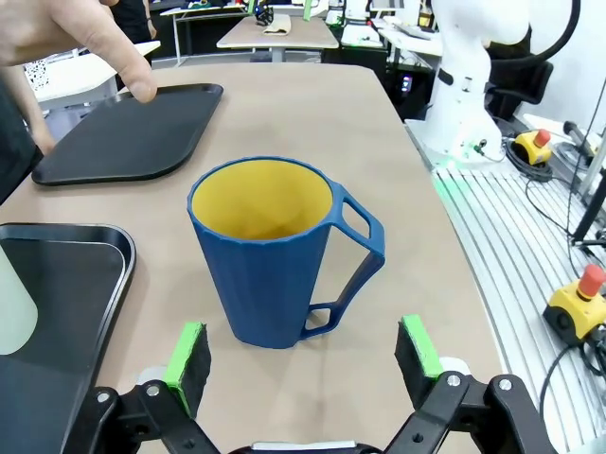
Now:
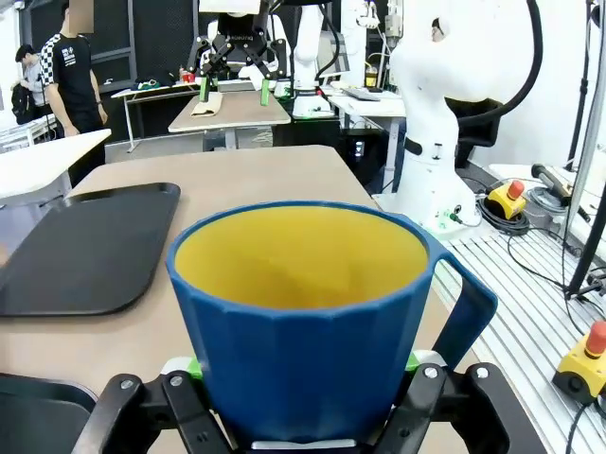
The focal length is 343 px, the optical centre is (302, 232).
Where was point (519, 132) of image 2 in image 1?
[565, 97]
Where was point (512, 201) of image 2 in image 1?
[538, 149]
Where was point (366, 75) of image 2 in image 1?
[420, 14]
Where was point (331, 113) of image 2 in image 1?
[380, 44]
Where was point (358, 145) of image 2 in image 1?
[405, 80]
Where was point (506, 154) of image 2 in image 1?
[551, 116]
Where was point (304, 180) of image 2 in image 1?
[338, 92]
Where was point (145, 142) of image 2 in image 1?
[192, 59]
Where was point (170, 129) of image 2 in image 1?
[219, 44]
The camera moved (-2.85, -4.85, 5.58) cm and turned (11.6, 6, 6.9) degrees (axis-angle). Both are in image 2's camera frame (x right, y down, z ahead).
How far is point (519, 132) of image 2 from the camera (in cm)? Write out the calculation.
Same point in image 1: (565, 97)
Lens distortion: too large to triangulate
Depth by eye ≈ 251.1 cm
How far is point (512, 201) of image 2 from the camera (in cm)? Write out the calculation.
Same point in image 1: (538, 149)
Lens distortion: too large to triangulate
Depth by eye ≈ 75.4 cm
